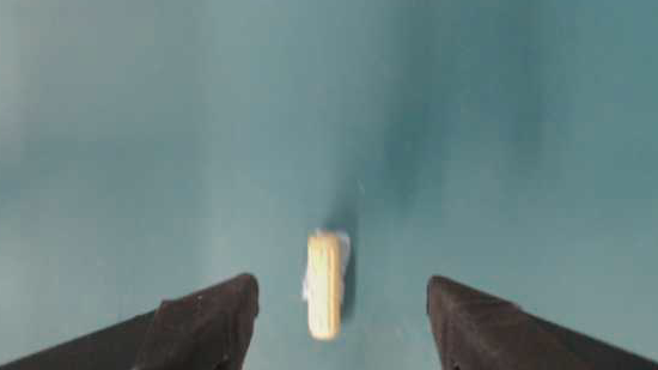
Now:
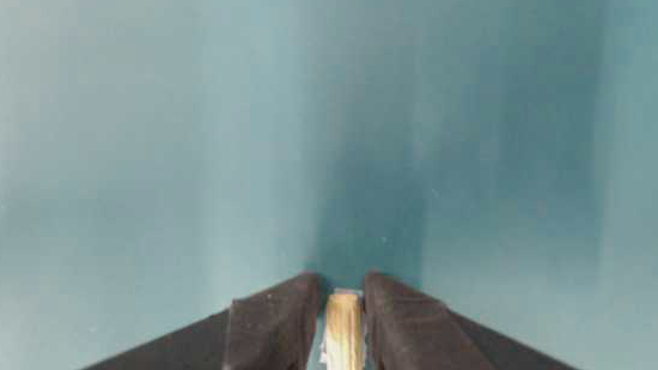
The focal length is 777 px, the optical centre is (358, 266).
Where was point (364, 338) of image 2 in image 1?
[342, 275]
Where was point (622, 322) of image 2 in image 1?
[571, 266]
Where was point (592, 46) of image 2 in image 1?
[548, 18]
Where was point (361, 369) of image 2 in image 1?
[339, 303]
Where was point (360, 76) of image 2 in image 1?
[343, 40]
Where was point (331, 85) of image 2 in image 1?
[318, 48]
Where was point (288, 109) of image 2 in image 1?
[279, 68]
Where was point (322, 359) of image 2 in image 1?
[304, 295]
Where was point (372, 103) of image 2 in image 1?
[354, 65]
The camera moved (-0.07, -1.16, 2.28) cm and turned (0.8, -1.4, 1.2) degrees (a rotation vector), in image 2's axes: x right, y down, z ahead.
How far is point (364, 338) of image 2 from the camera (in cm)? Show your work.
In image 1: (342, 275)
Lens distortion: small
Without the rotation = (342, 275) rotated by (-0.8, 1.4, -1.2) degrees = (361, 286)
Parallax in y = 286 - 338 = -52 px
Pixels from centre = 286 - 266 = 20 px
Depth = (focal length * move down - pixels from centre * move ahead) / parallax = (777 * (-1.16) - 20 * 2.28) / (-52) = (-901.32 - 45.6) / (-52) = -946.92 / (-52) = 18.2 cm
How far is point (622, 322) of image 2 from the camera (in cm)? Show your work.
In image 1: (571, 266)
Lens distortion: small
Without the rotation = (571, 266) rotated by (-0.8, 1.4, -1.2) degrees = (592, 272)
Parallax in y = 272 - 322 = -50 px
Pixels from centre = 272 - 266 = 6 px
Depth = (focal length * move down - pixels from centre * move ahead) / parallax = (777 * (-1.16) - 6 * 2.28) / (-50) = (-901.32 - 13.68) / (-50) = -915 / (-50) = 18.3 cm
